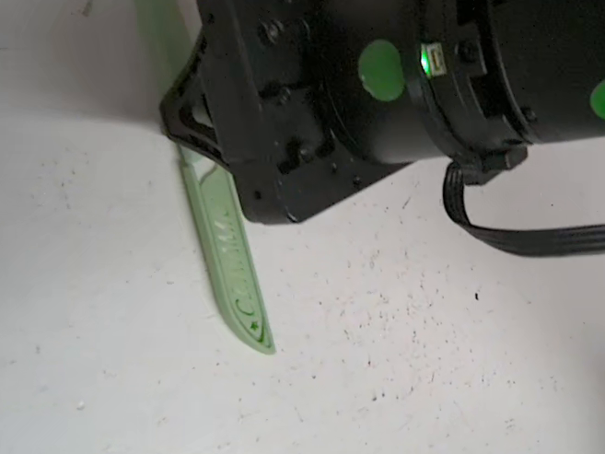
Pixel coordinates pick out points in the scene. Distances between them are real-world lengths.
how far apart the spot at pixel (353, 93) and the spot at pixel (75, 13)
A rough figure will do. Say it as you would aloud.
One hundred thirty-two millimetres.
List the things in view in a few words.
Green knife, black gripper, black cable
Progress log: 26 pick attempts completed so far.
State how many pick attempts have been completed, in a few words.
26 pick attempts
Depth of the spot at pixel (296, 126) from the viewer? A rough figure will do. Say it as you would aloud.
One hundred seventy-one millimetres.
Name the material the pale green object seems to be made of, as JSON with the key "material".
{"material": "plastic"}
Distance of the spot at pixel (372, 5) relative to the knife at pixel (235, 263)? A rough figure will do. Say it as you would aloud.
One hundred forty-eight millimetres.
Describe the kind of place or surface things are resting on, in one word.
Tabletop
